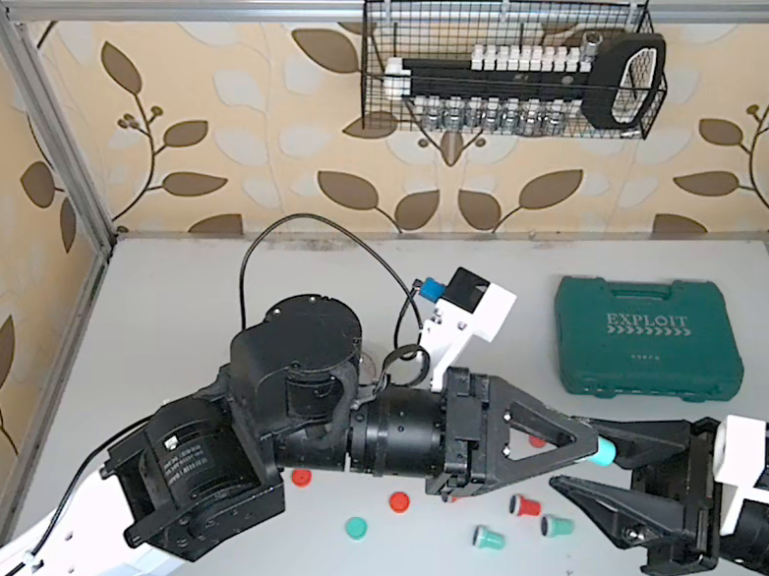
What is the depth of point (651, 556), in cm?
49.0
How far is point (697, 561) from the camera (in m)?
0.444
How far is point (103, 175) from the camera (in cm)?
117.4
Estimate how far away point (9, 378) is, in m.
0.999
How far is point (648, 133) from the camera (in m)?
0.901
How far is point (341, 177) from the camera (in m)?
1.171
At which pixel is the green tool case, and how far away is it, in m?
(678, 339), 1.038 m
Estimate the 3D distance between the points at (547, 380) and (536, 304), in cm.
13.4
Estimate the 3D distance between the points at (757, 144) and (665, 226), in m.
0.195
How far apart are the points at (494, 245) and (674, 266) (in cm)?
29.8
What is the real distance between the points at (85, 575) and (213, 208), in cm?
90.5
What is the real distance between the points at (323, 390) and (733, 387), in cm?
78.2
